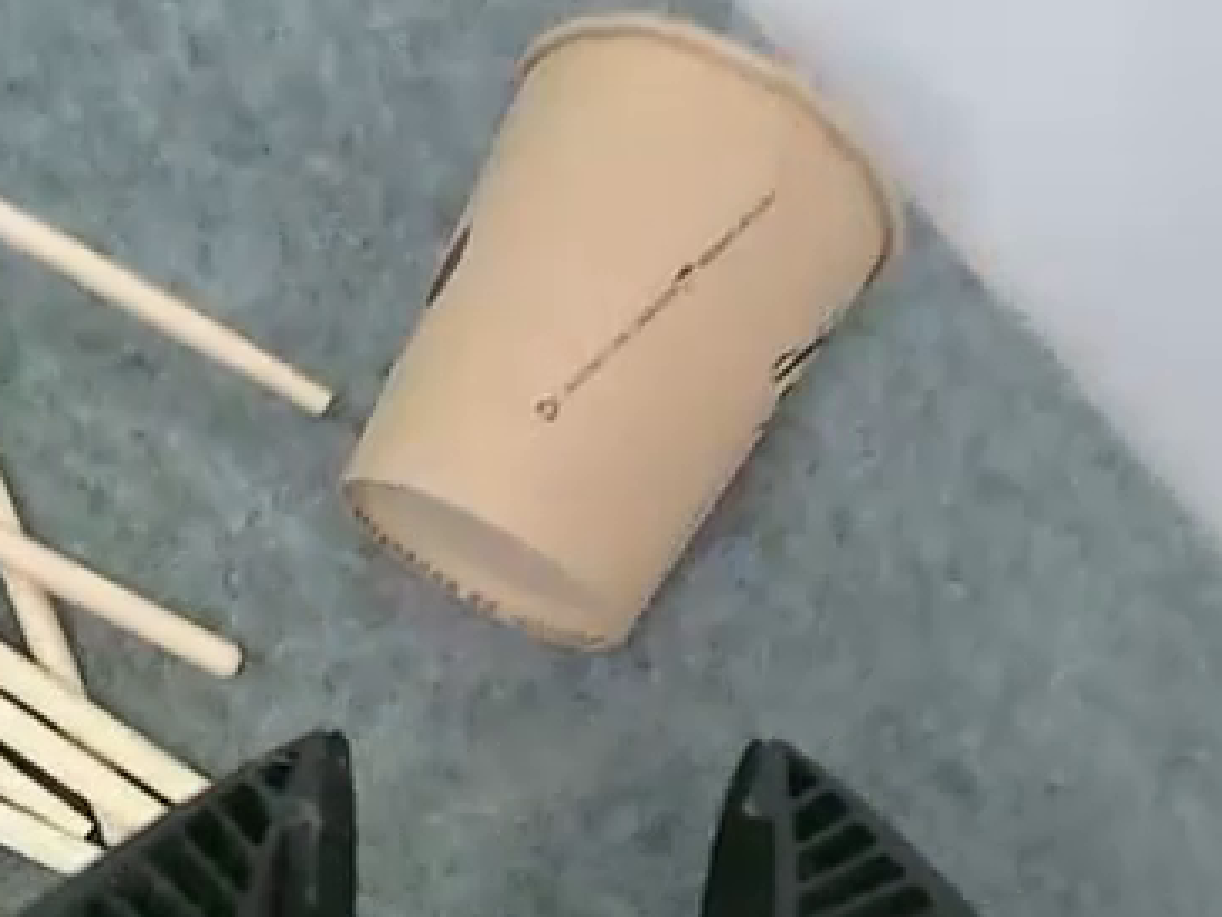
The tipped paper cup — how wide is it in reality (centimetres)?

6.1 cm

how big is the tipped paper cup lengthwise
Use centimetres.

10.3 cm

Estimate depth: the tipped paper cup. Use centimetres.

23.3 cm

